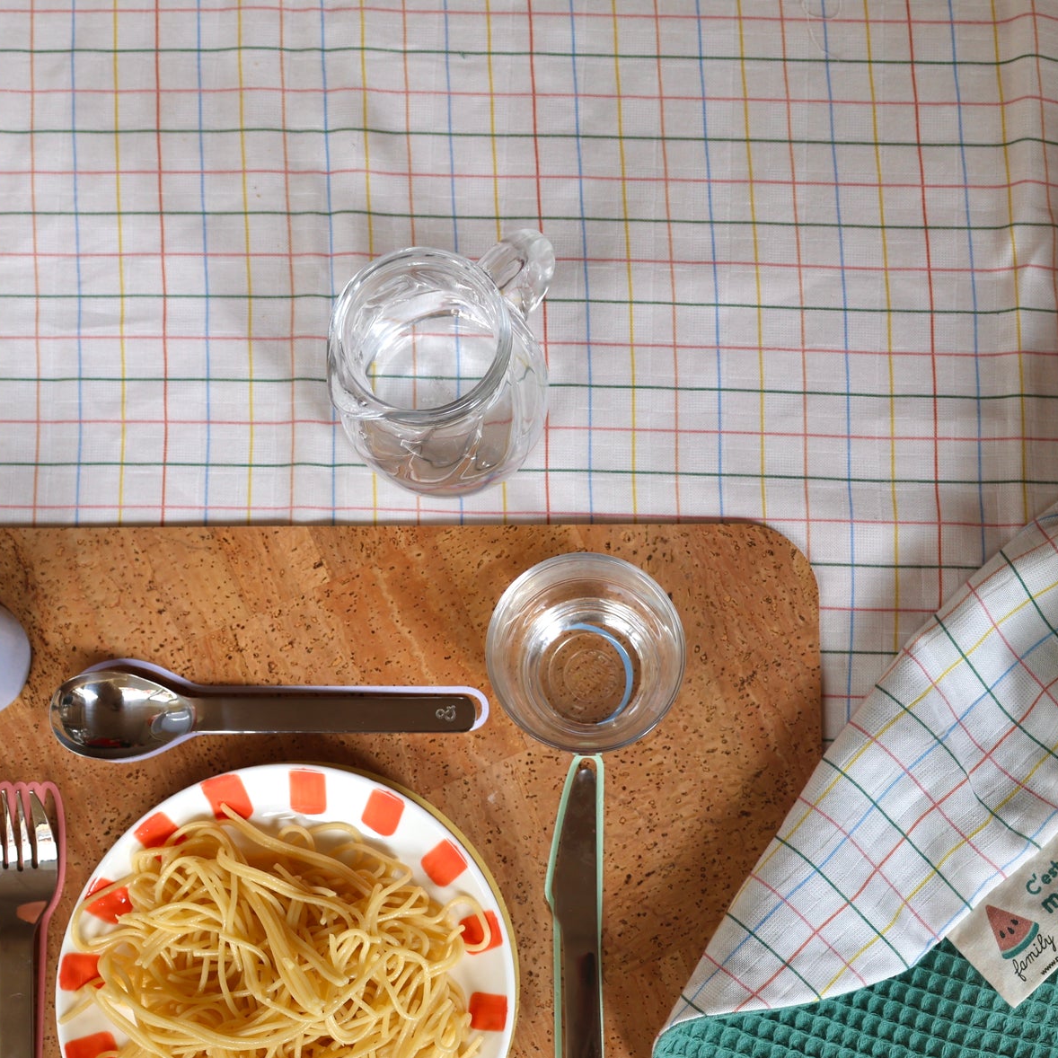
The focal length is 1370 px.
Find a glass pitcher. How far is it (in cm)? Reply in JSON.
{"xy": [443, 363], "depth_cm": 53.5}
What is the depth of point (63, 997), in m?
0.506
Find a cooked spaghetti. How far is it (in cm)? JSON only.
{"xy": [277, 997], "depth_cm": 50.8}
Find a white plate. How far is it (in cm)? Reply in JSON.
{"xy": [470, 975], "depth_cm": 51.1}
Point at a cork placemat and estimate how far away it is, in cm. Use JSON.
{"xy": [497, 783], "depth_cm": 52.7}
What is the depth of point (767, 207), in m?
0.551
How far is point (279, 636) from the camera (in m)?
0.530
